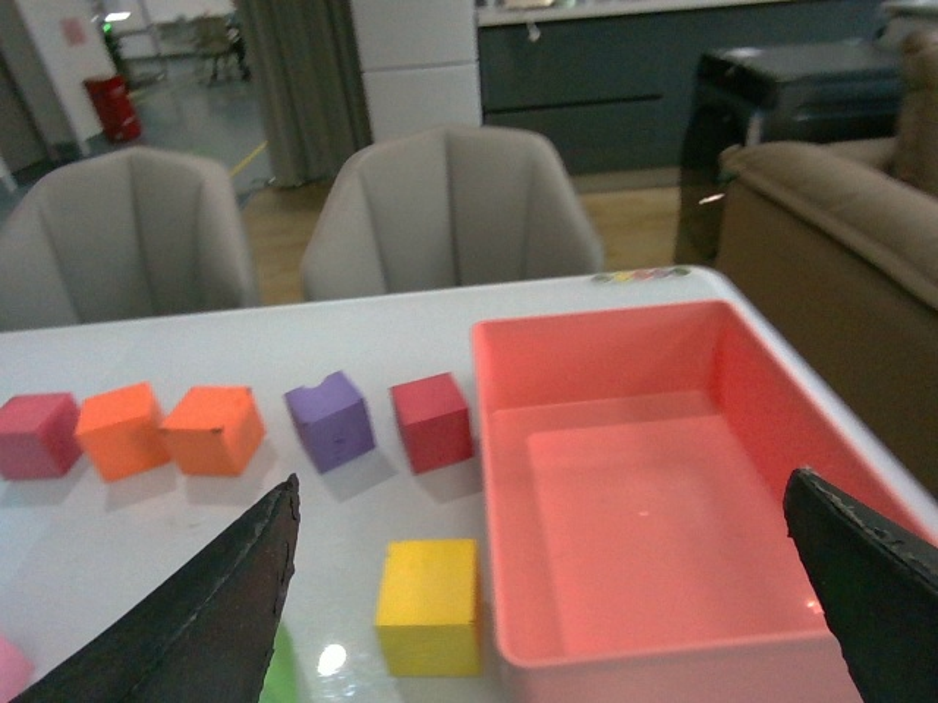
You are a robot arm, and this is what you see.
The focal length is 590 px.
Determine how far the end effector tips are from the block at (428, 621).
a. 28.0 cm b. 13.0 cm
a. 28.0 cm

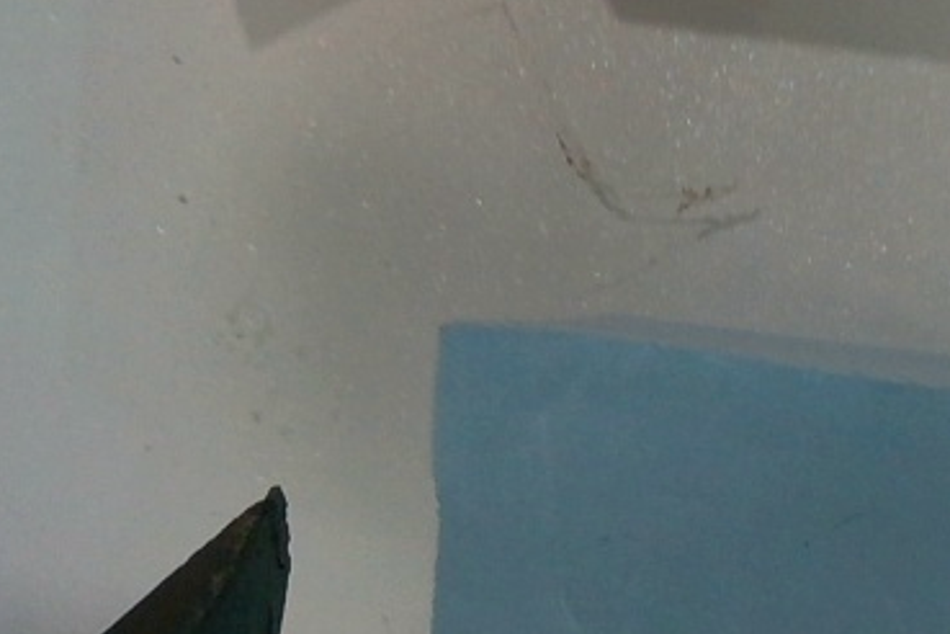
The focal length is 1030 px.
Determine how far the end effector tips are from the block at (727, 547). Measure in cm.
0.7 cm

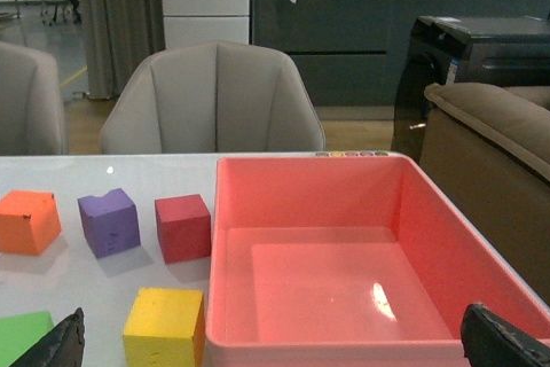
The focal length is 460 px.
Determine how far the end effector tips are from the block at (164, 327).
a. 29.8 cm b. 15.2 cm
a. 29.8 cm

